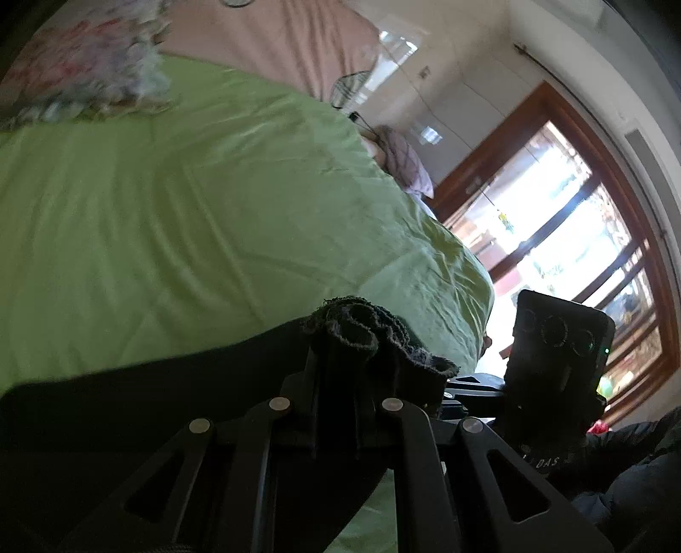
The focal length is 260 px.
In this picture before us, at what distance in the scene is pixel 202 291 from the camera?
0.171 meters

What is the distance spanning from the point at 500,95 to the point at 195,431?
7.078 feet

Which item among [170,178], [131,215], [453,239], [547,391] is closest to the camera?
[547,391]

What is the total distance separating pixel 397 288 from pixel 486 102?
6.166 feet

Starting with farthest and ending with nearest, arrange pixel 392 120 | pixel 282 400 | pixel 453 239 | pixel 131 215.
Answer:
pixel 392 120 → pixel 453 239 → pixel 131 215 → pixel 282 400

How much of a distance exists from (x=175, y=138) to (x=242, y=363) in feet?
0.887

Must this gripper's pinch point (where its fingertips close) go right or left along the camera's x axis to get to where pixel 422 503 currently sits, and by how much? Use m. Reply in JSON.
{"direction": "right", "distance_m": 0.019}

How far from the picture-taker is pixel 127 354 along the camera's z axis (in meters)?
0.115

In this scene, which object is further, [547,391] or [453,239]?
[453,239]

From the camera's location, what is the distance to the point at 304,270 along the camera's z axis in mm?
238

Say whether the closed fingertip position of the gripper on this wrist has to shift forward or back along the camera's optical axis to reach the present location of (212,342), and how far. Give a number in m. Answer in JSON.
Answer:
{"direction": "forward", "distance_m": 0.024}

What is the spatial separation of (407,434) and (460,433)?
19 millimetres

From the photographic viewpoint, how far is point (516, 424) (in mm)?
156

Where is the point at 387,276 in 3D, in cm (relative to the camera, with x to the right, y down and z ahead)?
(6.5, -1.2, 32.2)

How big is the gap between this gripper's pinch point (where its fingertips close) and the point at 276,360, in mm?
50

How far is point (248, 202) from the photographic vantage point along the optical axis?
249mm

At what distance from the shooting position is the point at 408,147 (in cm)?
139.1

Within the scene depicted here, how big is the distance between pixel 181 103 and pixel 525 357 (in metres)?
0.502

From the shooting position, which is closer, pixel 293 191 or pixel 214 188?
pixel 214 188

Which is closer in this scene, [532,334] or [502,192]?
[532,334]

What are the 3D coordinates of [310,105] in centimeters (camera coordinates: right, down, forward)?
(-6.2, -45.1, 54.3)

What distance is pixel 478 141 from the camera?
143.6 cm

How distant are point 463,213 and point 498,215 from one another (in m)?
0.294

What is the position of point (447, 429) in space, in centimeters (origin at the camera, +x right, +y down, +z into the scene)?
(3.6, 4.6, 7.0)

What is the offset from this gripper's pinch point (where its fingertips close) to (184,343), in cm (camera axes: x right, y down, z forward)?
(-9.5, 0.2, 1.4)

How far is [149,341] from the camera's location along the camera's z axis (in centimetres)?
13.0

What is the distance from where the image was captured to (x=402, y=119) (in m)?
1.399
